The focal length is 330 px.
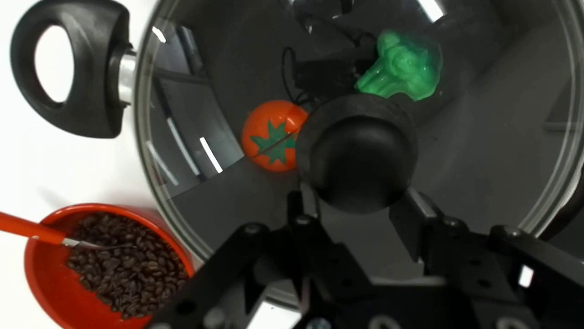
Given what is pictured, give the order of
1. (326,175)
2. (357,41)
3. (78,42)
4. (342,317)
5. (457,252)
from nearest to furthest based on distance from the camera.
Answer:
(342,317) → (457,252) → (326,175) → (78,42) → (357,41)

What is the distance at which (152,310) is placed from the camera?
34.6 centimetres

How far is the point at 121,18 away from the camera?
0.633ft

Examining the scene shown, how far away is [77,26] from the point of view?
0.187m

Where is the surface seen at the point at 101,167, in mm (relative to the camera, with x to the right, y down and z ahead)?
(-187, 2, 329)

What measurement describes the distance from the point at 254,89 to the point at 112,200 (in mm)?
191

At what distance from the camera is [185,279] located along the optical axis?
0.327 meters

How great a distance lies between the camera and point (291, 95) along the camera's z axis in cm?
28.3

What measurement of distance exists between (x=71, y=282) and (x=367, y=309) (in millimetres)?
378

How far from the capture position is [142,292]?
0.340 metres

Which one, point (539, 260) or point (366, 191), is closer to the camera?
point (539, 260)

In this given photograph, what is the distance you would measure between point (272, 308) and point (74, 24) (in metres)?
0.320

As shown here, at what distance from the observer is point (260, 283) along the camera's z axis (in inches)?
4.55

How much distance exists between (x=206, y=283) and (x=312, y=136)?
3.15 inches

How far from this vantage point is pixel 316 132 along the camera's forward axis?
0.484 feet

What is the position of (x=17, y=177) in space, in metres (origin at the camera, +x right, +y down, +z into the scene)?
(-0.278, 0.012, 0.339)

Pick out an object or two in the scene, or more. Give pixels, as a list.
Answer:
- broccoli (402, 68)

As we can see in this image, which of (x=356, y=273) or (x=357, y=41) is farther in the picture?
(x=357, y=41)
